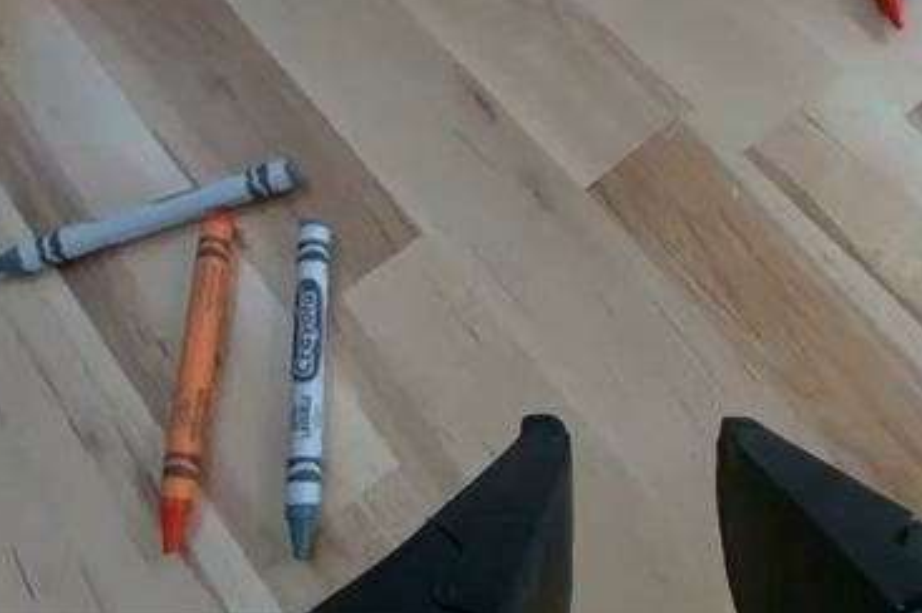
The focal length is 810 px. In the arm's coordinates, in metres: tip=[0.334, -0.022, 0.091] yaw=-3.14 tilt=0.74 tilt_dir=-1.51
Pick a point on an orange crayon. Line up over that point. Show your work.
Orange crayon: pixel (214, 257)
Spot straight below the gripper: (643, 538)
Offset right in the image ≈ -0.118 m
Offset up in the image ≈ 0.075 m
Image right, in the arm's axes = (cos(yaw), sin(yaw)) = (cos(-3.14), sin(-3.14)) = (-1.000, -0.002)
Image up, in the arm's axes = (-sin(yaw), cos(yaw)) = (0.002, -1.000)
Move = offset right * image right + offset up * image up = -0.118 * (-1.000, -0.002) + 0.075 * (0.002, -1.000) = (0.118, -0.075) m
Target = tip + move = (0.334, -0.022) + (0.118, -0.075) = (0.452, -0.097) m
Length of the move = sqrt(0.118^2 + (-0.075)^2) = 0.140 m
Lined up to begin with (within 0.02 m)? 0.140 >= 0.02, so no
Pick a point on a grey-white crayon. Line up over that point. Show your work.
Grey-white crayon: pixel (270, 177)
Spot straight below the gripper: (643, 538)
Offset right in the image ≈ -0.105 m
Offset up in the image ≈ 0.100 m
Image right, in the arm's axes = (cos(yaw), sin(yaw)) = (cos(-3.14), sin(-3.14)) = (-1.000, -0.002)
Image up, in the arm's axes = (-sin(yaw), cos(yaw)) = (0.002, -1.000)
Move = offset right * image right + offset up * image up = -0.105 * (-1.000, -0.002) + 0.100 * (0.002, -1.000) = (0.105, -0.100) m
Target = tip + move = (0.334, -0.022) + (0.105, -0.100) = (0.439, -0.122) m
Length of the move = sqrt(0.105^2 + (-0.100)^2) = 0.145 m
Lined up to begin with (within 0.02 m)? 0.145 >= 0.02, so no
